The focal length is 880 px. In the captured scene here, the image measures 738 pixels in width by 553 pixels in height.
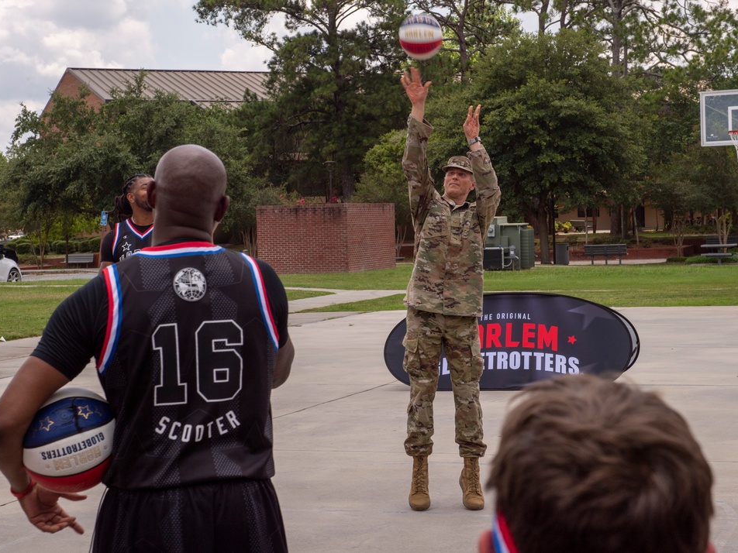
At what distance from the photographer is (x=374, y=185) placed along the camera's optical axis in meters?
44.9

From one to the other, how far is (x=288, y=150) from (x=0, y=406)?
53.6 metres

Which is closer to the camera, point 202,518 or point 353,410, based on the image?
point 202,518

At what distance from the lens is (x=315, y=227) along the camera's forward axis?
35095 mm

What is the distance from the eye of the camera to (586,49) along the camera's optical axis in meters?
38.7

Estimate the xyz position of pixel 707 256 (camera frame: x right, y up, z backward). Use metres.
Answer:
(14.05, 0.82, -36.74)

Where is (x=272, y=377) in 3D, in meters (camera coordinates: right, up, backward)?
(-0.31, -0.32, -2.80)

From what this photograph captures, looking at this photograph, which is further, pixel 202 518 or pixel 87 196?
pixel 87 196

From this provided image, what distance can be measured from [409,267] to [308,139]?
686 inches

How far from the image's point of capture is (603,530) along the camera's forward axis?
120 centimetres

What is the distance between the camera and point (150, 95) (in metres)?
69.4

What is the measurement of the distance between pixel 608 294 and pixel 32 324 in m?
13.1

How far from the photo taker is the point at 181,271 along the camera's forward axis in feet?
8.35

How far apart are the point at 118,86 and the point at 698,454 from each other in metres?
71.0

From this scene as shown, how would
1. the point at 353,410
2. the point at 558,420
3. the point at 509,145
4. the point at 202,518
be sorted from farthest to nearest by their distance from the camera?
the point at 509,145 > the point at 353,410 > the point at 202,518 > the point at 558,420

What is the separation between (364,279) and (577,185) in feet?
42.0

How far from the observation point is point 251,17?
1971 inches

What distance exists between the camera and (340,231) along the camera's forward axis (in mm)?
34969

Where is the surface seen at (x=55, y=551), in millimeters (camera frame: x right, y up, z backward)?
(-1704, -1497, -4809)

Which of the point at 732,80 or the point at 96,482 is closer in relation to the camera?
the point at 96,482

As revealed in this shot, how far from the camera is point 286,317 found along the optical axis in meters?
2.80

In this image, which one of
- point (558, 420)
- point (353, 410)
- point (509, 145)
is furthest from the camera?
point (509, 145)

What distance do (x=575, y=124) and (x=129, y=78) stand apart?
44.5 meters
